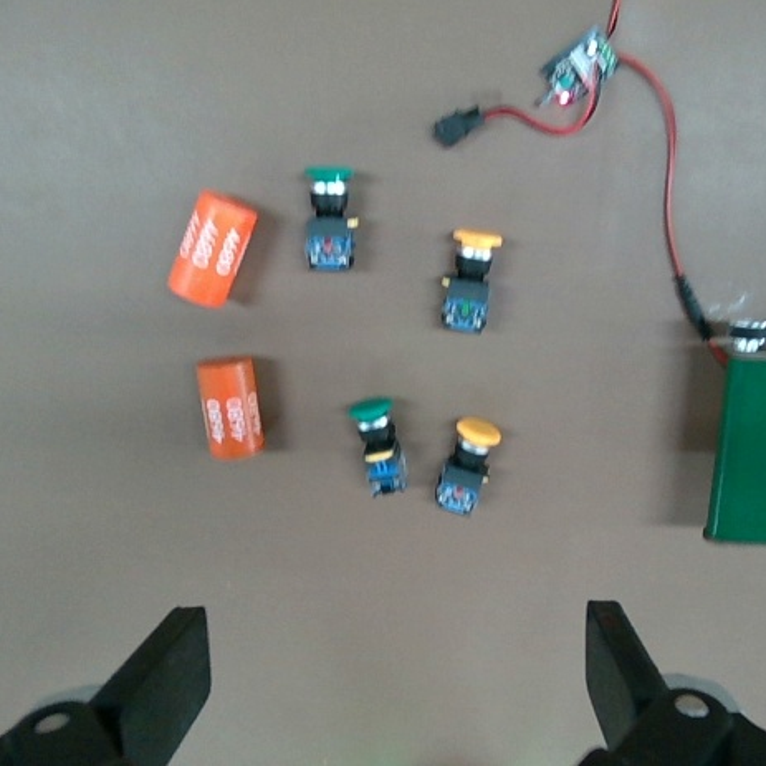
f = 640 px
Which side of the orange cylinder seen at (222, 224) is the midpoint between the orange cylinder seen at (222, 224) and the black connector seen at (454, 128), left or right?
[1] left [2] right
2
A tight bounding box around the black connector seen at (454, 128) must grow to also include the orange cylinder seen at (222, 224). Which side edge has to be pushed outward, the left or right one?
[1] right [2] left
2
